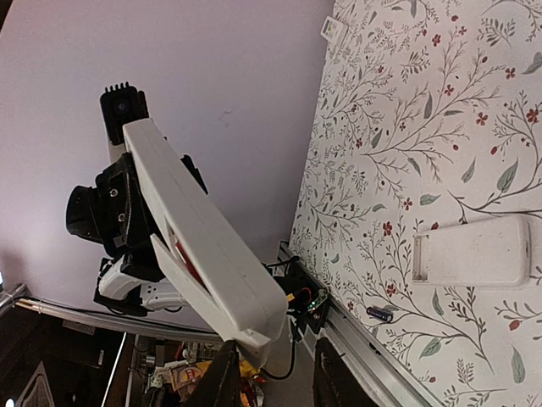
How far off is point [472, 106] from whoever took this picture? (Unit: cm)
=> 22.8 cm
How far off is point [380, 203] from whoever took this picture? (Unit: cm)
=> 36.9 cm
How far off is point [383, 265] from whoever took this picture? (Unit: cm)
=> 34.0 cm
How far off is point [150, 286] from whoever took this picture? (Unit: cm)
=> 51.4 cm
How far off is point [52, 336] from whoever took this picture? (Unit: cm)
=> 65.4 cm
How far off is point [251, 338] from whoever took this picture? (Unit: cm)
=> 8.1 cm
